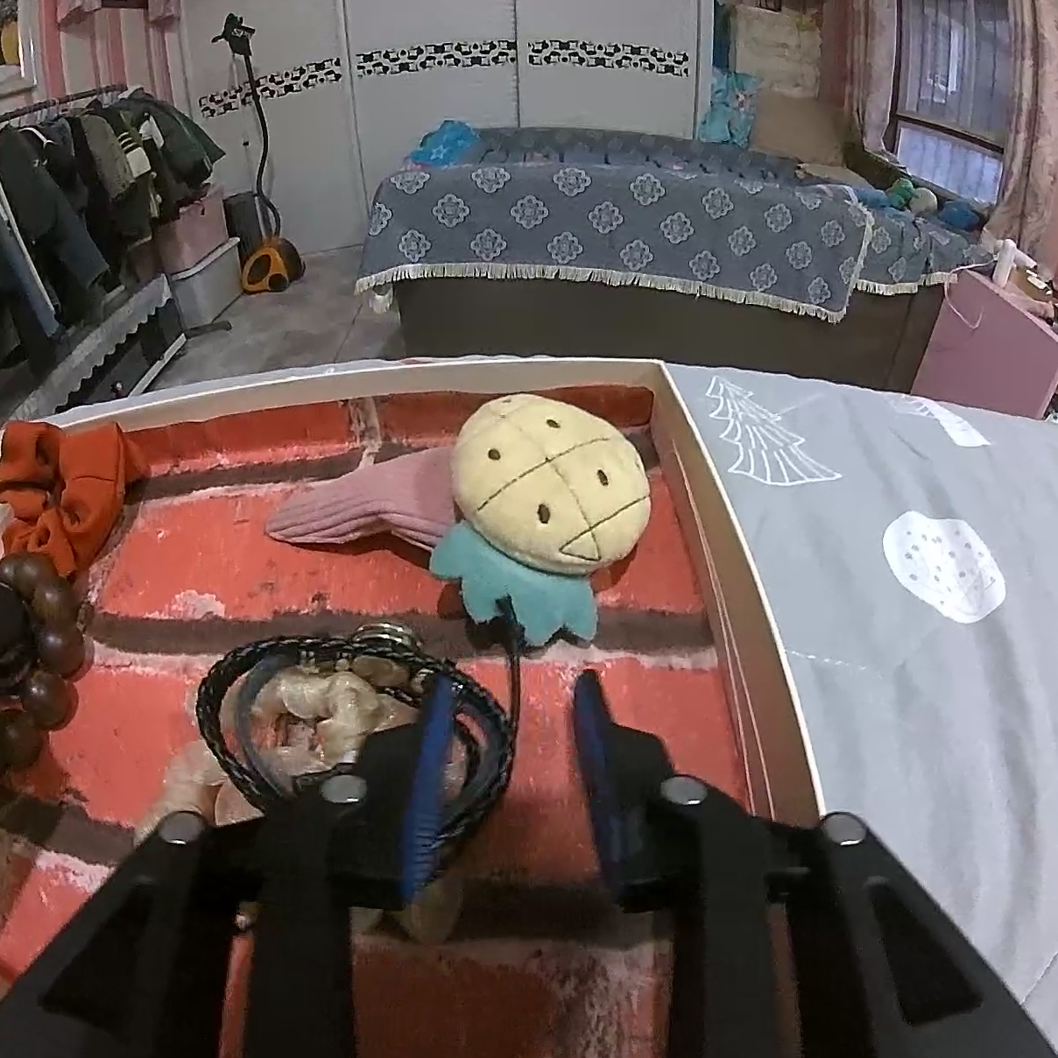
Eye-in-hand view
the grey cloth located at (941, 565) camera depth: 16.2 centimeters
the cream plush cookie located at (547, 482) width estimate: 6.0 centimeters
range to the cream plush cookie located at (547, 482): 14.6 centimeters
